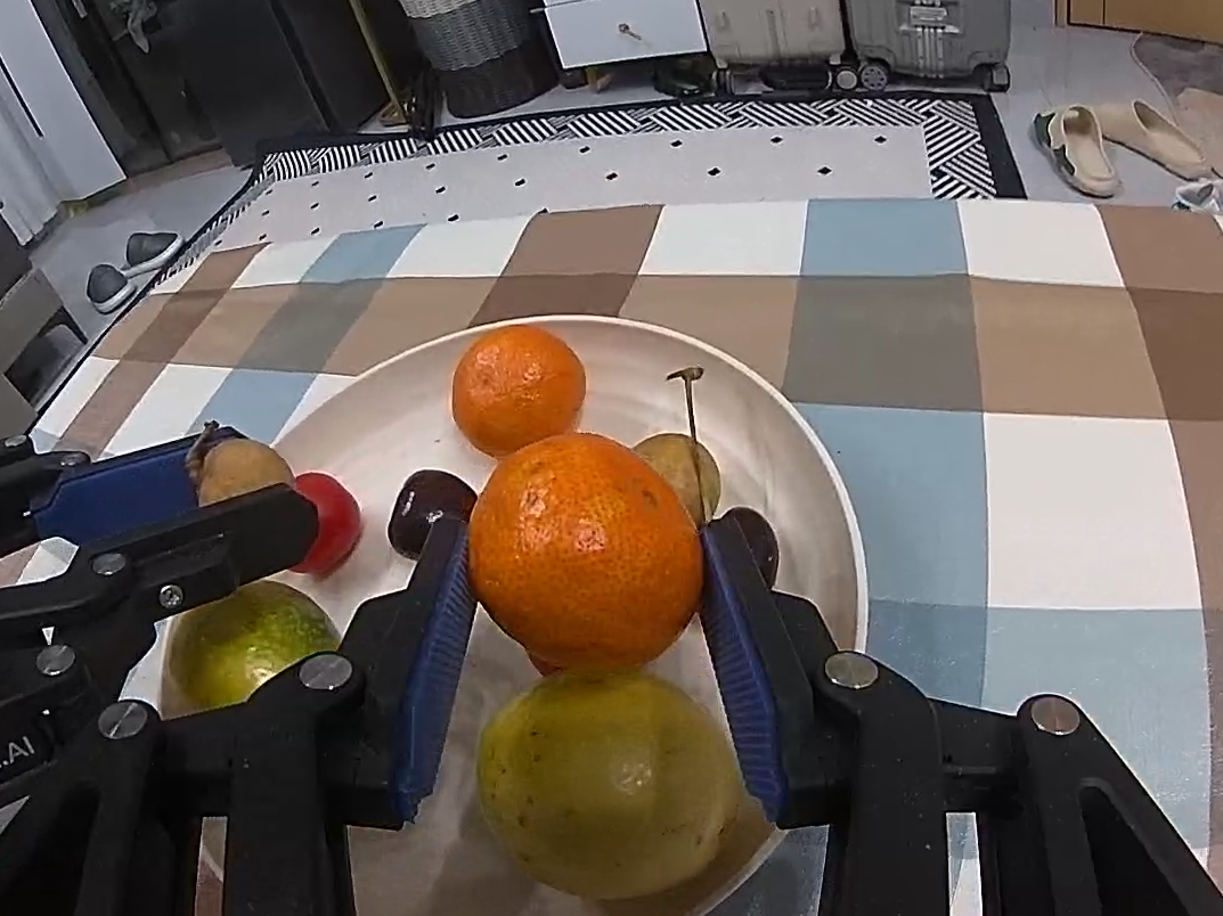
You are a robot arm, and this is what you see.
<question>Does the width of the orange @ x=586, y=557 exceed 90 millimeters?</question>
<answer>no</answer>
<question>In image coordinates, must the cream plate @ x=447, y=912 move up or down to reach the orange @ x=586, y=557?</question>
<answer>up</answer>
